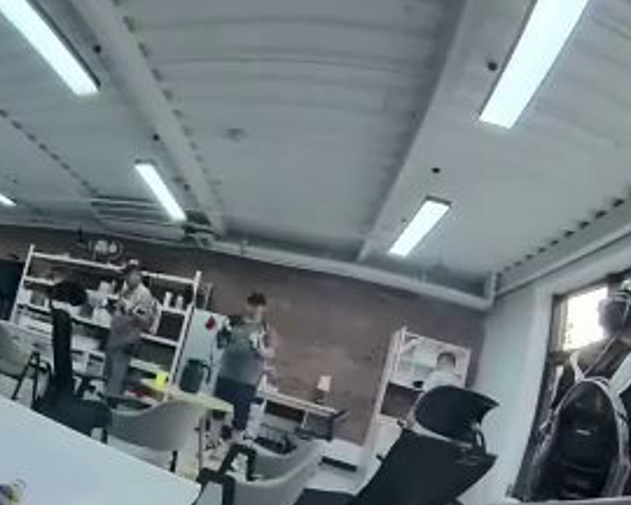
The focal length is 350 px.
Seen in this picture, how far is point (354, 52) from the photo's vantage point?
222.8 cm

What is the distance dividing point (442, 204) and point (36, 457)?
311.1cm

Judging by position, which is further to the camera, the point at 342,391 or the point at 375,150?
the point at 342,391

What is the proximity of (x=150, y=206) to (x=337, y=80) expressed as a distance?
3064 millimetres

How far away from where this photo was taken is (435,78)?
2.307 m

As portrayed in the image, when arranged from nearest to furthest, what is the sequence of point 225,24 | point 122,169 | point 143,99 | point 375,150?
point 225,24, point 143,99, point 375,150, point 122,169

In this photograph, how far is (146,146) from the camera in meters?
3.345

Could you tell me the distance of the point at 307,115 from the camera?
9.308ft

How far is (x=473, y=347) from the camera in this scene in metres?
4.926

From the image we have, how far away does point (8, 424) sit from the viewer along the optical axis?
0.374 meters

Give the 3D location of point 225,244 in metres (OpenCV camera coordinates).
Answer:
(-1.185, -0.136, 4.822)

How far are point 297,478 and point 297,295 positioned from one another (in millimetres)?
3862

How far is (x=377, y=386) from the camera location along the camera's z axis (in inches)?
179.92

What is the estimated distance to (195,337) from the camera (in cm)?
406.3

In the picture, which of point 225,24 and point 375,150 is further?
point 375,150

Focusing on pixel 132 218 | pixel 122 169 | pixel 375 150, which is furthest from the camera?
pixel 132 218

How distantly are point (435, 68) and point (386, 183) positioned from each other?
1.385m

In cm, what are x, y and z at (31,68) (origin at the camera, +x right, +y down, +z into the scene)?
(-204.9, -167.7, 220.9)

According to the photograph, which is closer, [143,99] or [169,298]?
[143,99]

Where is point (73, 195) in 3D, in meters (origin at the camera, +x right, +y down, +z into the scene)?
(-3.215, -0.988, 4.227)

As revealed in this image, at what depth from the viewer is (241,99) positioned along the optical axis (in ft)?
8.892

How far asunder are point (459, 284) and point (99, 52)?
4.893 metres

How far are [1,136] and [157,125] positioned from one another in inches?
83.43
